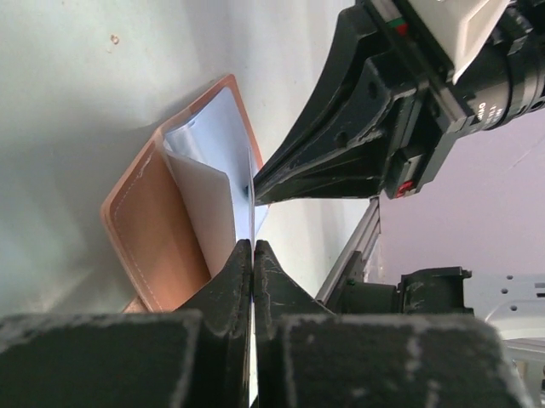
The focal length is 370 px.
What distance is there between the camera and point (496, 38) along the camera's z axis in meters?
0.17

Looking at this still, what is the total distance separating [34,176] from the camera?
12.4cm

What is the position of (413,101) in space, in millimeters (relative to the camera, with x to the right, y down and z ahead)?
(57, -42, 151)

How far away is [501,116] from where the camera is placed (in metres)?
0.18

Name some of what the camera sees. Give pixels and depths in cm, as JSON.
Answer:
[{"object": "holder", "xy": [151, 230], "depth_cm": 17.2}]

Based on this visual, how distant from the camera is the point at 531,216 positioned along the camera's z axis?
64.2 centimetres

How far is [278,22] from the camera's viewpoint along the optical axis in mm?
312

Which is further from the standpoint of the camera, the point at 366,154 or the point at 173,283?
the point at 366,154

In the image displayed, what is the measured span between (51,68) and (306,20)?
0.30 metres

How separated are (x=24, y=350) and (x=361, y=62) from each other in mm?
170

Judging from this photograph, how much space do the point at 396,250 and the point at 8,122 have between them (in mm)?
743

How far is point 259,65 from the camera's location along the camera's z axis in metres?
0.28

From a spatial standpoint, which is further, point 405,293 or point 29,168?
point 405,293

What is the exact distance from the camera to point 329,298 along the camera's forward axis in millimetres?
433

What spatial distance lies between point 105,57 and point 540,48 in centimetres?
19.5

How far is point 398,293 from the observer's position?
44.7 cm

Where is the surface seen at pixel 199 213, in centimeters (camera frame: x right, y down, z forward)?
(-3.7, 0.5, 18.3)

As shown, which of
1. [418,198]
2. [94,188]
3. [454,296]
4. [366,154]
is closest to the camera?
[94,188]
